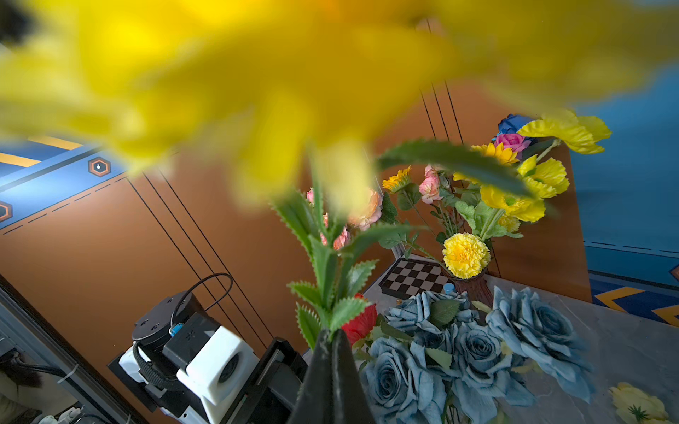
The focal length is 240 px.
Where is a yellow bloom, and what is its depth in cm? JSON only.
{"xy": [465, 252], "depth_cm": 40.5}
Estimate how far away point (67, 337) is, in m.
0.58
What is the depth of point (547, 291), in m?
0.64
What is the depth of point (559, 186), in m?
0.27
